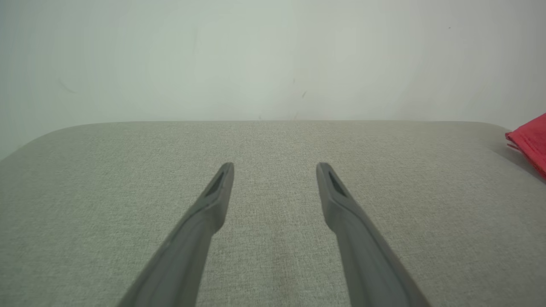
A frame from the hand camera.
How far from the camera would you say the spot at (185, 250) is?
6.3 centimetres

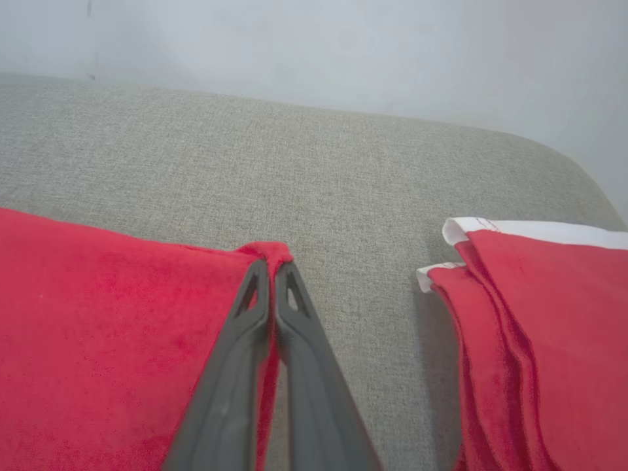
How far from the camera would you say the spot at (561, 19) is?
35.1 centimetres

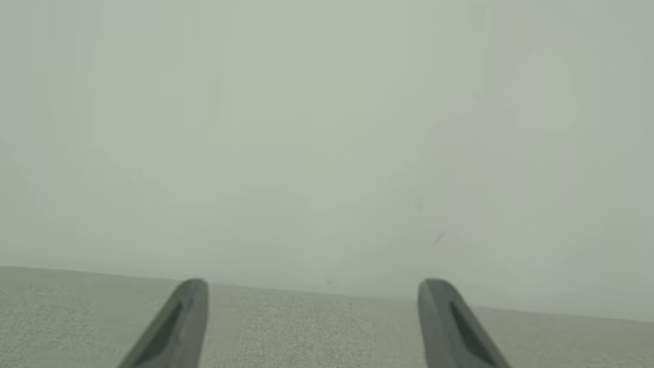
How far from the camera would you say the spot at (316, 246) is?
60.3 centimetres

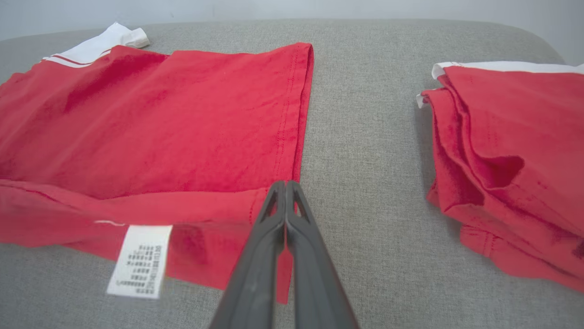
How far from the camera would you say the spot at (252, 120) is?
21.5 centimetres

